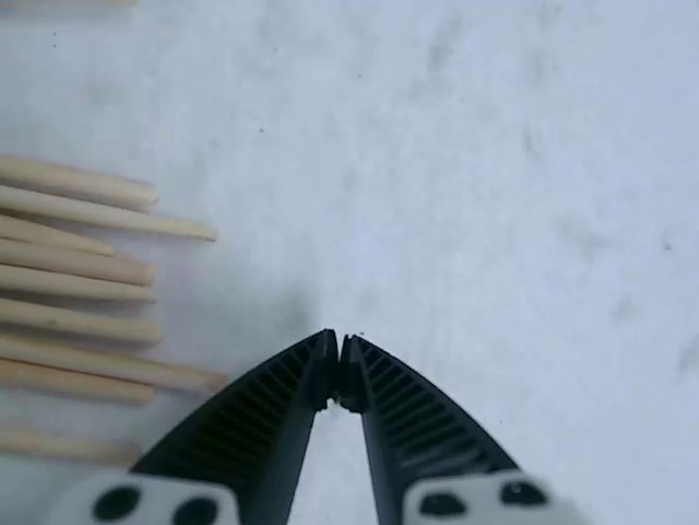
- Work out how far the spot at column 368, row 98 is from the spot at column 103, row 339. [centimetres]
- 10.3 cm
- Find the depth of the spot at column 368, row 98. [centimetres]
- 15.5 cm
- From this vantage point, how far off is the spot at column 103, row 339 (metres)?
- 0.129 m
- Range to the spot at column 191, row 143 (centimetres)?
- 13.9 cm
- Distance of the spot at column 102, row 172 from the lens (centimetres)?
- 13.1 cm
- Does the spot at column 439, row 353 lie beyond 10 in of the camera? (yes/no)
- No
